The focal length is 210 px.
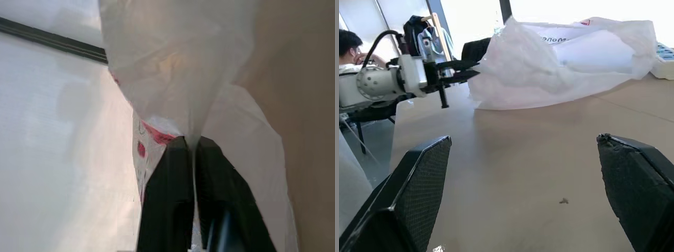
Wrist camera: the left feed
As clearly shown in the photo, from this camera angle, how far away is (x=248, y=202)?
63 mm

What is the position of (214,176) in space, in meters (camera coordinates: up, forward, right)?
(-0.017, 0.069, 0.016)

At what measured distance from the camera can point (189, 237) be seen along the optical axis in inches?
2.70

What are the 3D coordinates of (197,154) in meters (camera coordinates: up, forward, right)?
(-0.011, 0.081, 0.012)

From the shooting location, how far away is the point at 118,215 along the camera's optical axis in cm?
74.0

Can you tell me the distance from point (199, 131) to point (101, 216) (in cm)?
76.5

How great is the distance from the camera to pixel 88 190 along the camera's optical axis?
2.450 ft

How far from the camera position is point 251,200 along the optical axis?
6.5cm

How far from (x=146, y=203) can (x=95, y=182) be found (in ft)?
2.472

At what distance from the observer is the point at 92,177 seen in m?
0.747

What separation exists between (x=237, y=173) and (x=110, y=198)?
0.745 metres

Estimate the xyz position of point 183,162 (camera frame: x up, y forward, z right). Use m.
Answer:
(-0.013, 0.074, 0.006)

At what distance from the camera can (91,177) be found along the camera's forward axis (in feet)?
2.451

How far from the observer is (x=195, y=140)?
88 millimetres

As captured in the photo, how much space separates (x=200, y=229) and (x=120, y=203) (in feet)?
2.398

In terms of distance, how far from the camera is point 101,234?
74.2 centimetres
